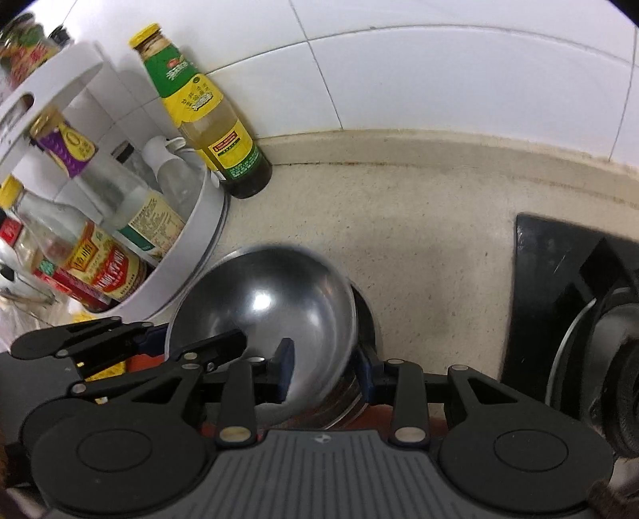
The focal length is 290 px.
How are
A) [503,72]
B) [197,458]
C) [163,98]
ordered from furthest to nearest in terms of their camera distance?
[163,98] > [503,72] > [197,458]

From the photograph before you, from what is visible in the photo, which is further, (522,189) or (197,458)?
(522,189)

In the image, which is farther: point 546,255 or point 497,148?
point 497,148

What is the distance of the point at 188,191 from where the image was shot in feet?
1.127

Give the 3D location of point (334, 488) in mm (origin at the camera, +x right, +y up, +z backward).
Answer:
(2, -37, -44)

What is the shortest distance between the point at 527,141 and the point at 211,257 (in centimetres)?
39.1

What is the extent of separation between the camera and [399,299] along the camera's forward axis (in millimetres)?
251

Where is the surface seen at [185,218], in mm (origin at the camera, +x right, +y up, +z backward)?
(-161, 71, -324)

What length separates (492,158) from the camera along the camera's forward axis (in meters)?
0.260

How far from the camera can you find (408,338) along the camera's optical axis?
0.762 feet

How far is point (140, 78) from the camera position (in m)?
0.311

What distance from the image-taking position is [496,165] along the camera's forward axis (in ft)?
0.870

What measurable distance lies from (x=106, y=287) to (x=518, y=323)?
404 mm

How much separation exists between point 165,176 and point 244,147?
0.134 meters

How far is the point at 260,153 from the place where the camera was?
0.363m

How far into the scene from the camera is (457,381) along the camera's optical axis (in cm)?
7.9

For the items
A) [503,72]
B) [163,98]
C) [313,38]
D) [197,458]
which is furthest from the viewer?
[163,98]

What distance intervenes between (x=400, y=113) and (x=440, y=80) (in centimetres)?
6.4

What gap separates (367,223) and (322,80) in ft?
0.543

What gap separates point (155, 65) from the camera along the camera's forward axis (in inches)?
8.37

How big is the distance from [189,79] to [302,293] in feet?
0.861

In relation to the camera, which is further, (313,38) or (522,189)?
(522,189)

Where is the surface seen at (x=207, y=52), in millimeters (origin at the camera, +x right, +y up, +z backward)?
(-135, 270, -260)
